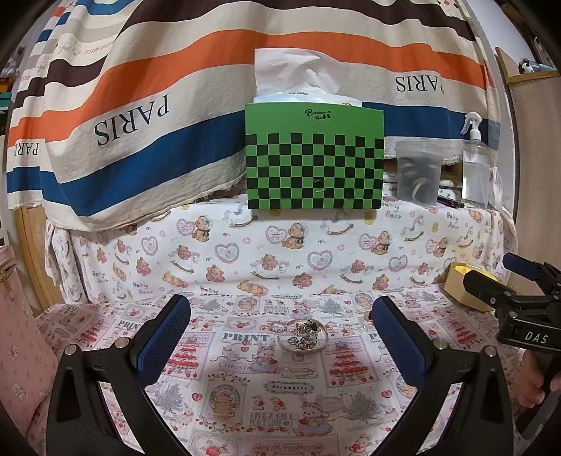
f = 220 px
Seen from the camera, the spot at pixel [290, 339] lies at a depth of 22.6 cm.
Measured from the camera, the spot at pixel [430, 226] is 28.5 cm away.
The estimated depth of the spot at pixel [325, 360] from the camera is 19.3 cm.
